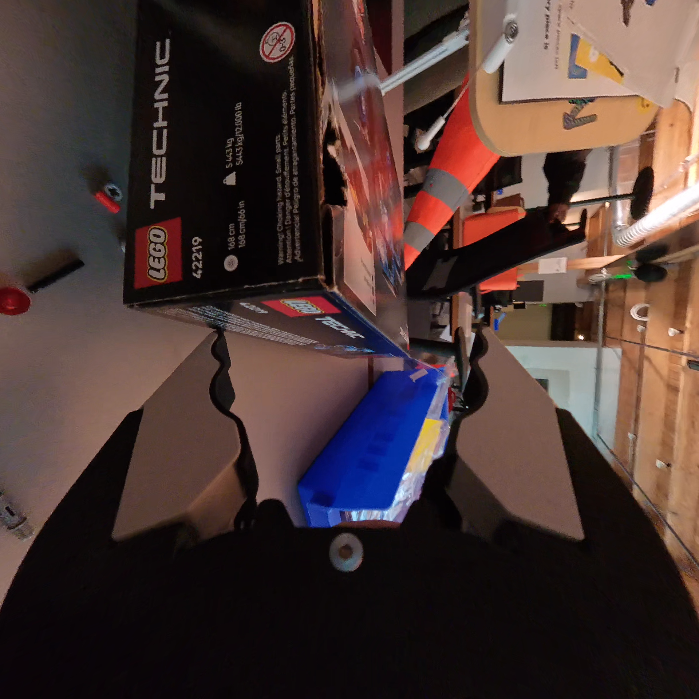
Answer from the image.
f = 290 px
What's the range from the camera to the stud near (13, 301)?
118 millimeters
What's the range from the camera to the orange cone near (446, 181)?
475 millimeters
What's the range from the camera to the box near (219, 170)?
84 millimeters
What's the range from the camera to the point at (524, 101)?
259 millimeters
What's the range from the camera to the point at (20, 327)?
123 millimeters
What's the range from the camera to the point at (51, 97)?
129 millimeters
